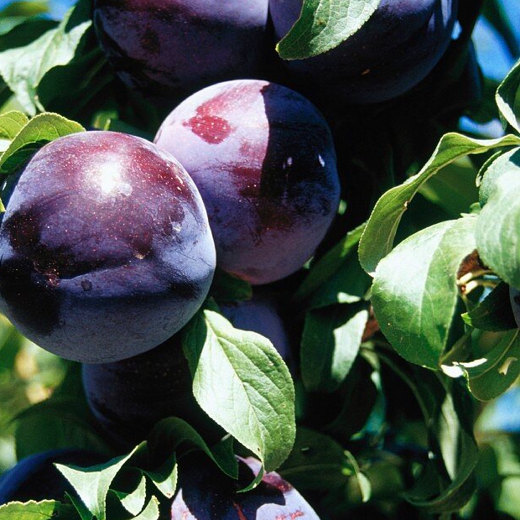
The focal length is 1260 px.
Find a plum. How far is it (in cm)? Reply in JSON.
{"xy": [101, 247], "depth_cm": 31.7}
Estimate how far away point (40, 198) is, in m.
0.320
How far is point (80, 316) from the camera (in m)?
0.321
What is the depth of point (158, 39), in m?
0.368
